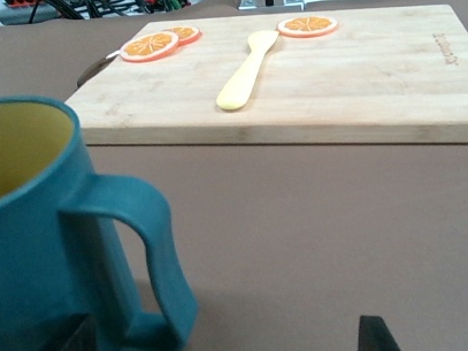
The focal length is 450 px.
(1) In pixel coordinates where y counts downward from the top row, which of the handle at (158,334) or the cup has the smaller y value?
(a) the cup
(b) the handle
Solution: a
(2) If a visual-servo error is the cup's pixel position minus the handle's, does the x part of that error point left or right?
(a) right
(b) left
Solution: b
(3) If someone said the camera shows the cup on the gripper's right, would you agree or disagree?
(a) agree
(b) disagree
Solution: b
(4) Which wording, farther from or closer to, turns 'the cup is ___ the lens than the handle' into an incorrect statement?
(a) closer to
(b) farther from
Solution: b
